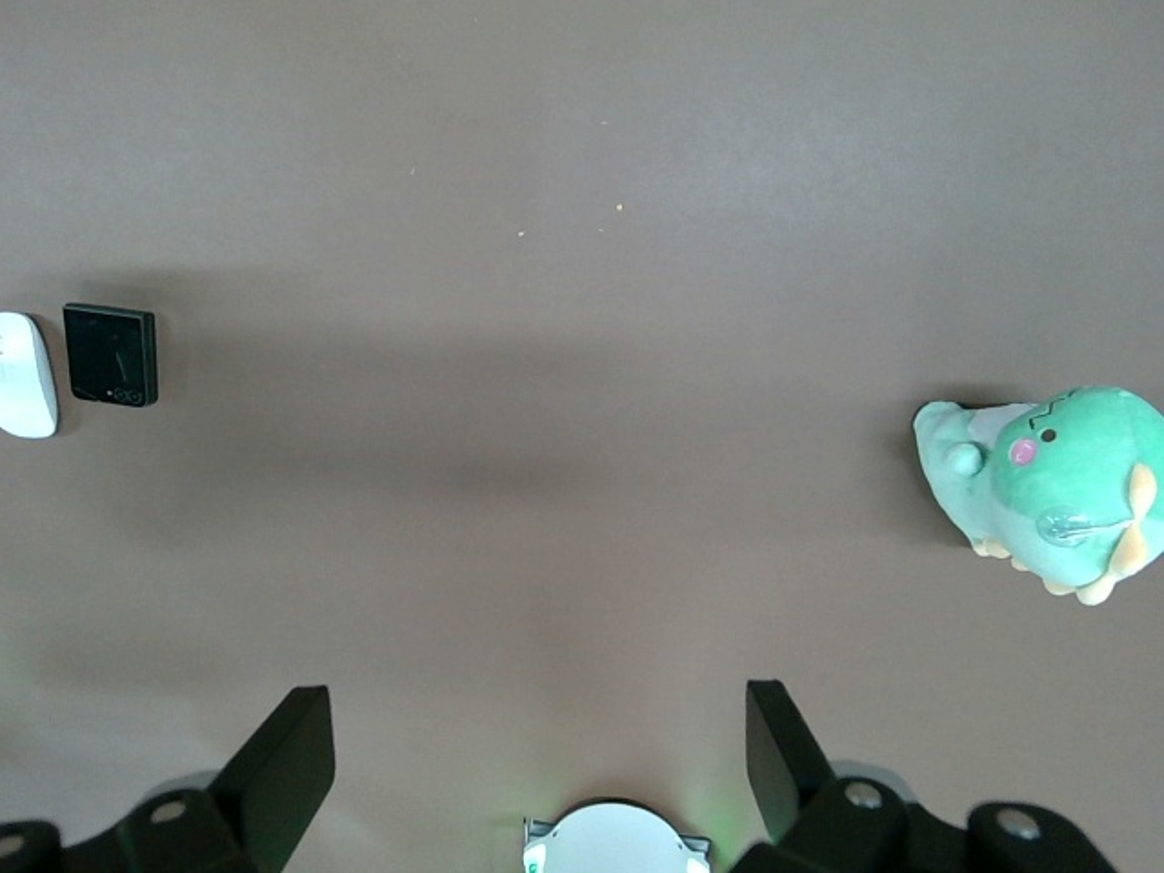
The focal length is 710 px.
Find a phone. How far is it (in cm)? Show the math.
Position in the image: (111, 353)
Endpoints: (110, 308), (110, 402)
Size in the image = 402 - 308 = 94 px
Physical size ~ 8.4 cm
Distance from the camera = focal length * physical size / size in the image = 710 * 8.4 / 94 = 63.4 cm
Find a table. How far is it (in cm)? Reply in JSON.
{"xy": [541, 764], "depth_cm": 70.6}
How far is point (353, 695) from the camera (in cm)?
70.4
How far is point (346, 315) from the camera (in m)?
0.595
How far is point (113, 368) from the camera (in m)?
0.604
